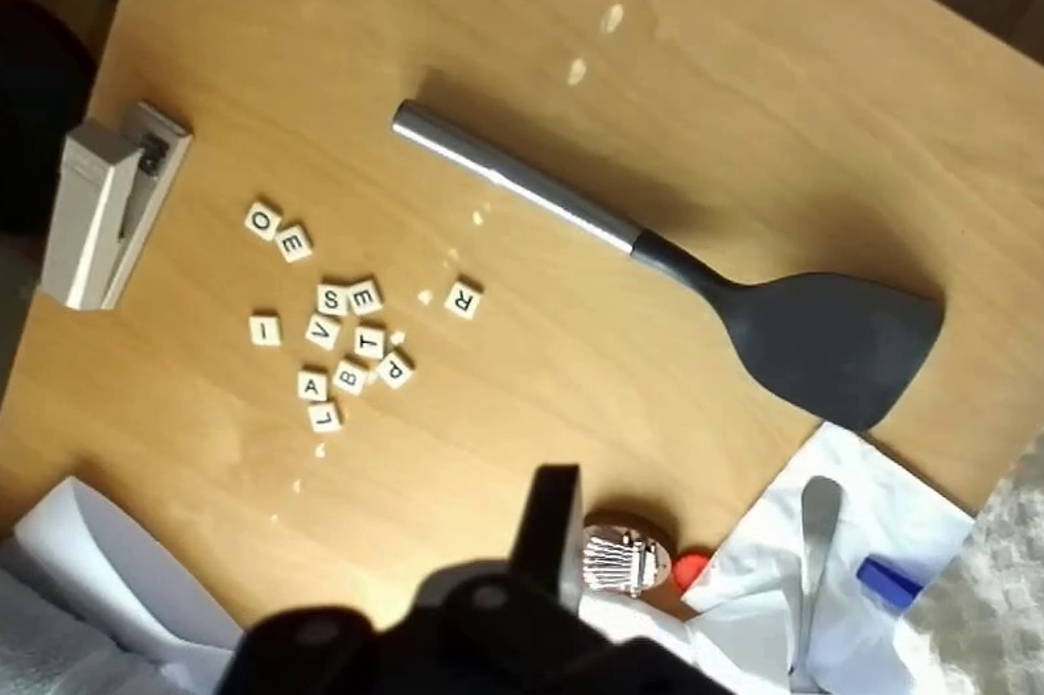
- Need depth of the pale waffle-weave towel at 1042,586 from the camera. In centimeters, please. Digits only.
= 38.3
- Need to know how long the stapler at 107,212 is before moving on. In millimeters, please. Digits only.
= 137
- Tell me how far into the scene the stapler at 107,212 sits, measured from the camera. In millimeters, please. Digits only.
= 581
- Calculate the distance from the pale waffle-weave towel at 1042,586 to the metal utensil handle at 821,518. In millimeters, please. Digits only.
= 240
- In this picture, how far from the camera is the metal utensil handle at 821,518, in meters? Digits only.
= 0.617
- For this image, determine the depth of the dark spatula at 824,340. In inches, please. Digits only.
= 21.8
